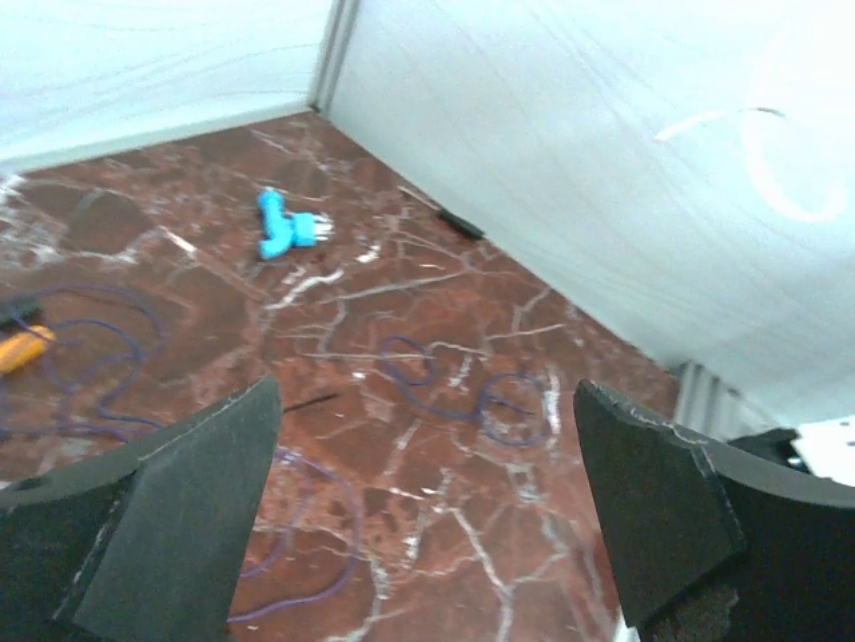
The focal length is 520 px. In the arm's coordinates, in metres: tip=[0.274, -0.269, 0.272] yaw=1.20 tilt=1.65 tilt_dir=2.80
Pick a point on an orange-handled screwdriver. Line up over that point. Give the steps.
Orange-handled screwdriver: at (24, 347)
Going straight down, the gripper lands at: (247, 633)
Gap right in the image ≈ -0.205 m
Gap up in the image ≈ 0.166 m
Image right, in the arm's axes = (cos(yaw), sin(yaw)) = (cos(1.20), sin(1.20)) = (0.362, 0.932)
Image up, in the arm's axes = (-sin(yaw), cos(yaw)) = (-0.932, 0.362)
Move = gap right × image right + gap up × image up = -0.205 × (0.362, 0.932) + 0.166 × (-0.932, 0.362) = (-0.229, -0.131) m
Target = tip + move = (0.274, -0.269) + (-0.229, -0.131) = (0.045, -0.400) m
Distance to move = √((-0.229)² + (-0.131)²) = 0.264 m
Already lined up (within 0.02 m)? 0.264 ≥ 0.02, so no
